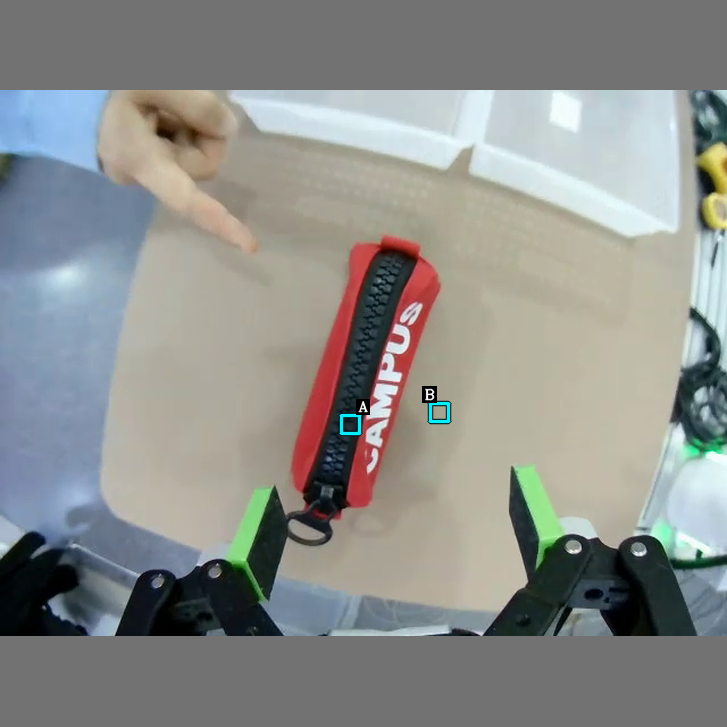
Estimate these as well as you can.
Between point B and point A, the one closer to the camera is point A.
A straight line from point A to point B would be 13.0 centimetres long.
